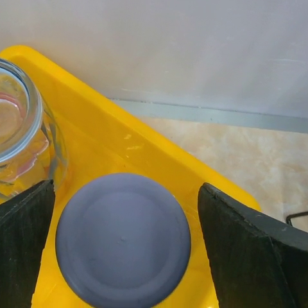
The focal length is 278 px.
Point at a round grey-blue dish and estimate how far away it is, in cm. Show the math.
Location: (122, 240)
Endpoints: (56, 240), (190, 240)
Apparent span = 190 − 56 = 134 px
True span ≈ 5.5 cm
Distance from the camera = focal length × true span ÷ apparent span = 278 × 5.5 ÷ 134 = 11.4 cm
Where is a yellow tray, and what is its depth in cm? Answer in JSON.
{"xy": [102, 134], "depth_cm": 25.2}
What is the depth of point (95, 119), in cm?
23.8
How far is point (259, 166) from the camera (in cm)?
28.1
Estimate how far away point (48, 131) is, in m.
0.164
